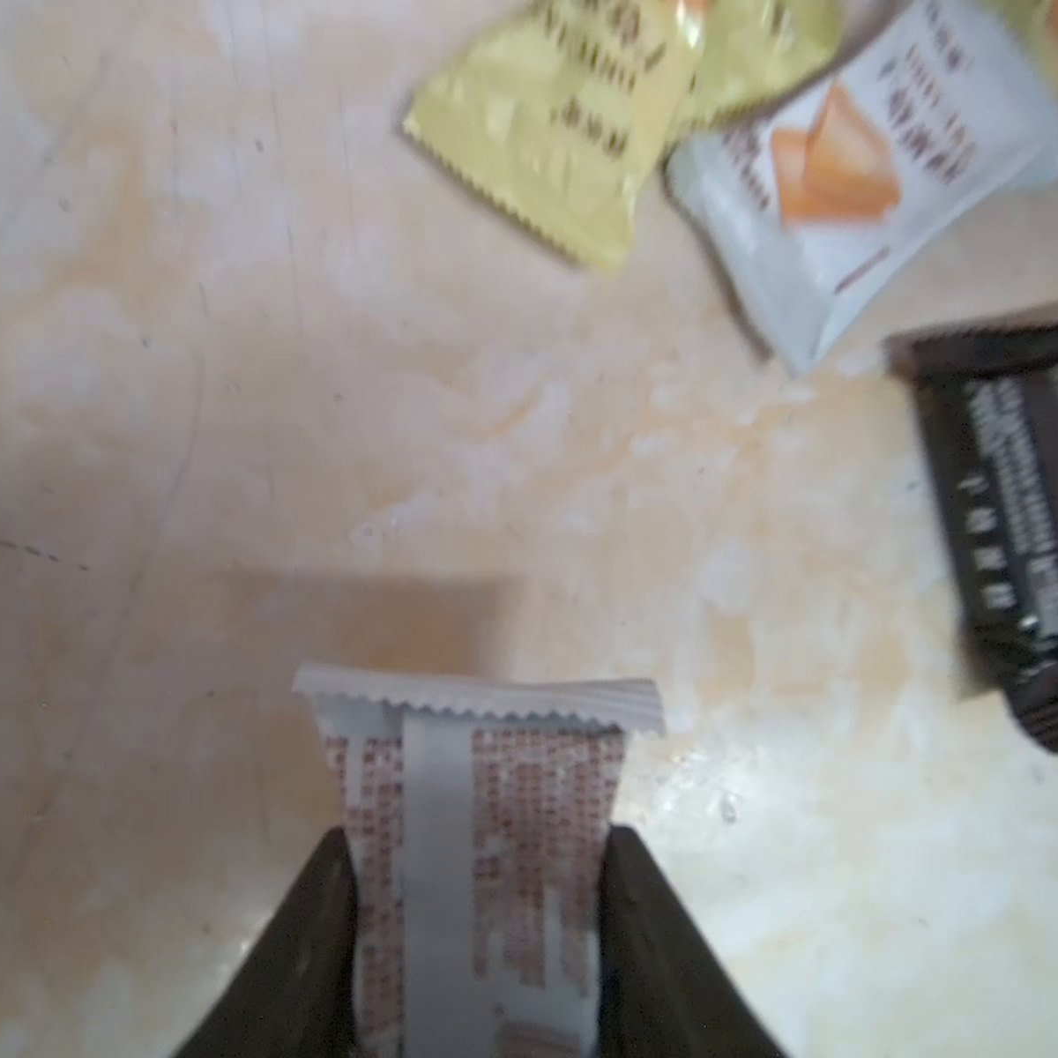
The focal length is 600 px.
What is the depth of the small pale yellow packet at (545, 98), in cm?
12.3
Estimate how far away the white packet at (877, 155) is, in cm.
13.5
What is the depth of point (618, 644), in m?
0.134
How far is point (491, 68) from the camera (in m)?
0.123
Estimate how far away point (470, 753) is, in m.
0.091
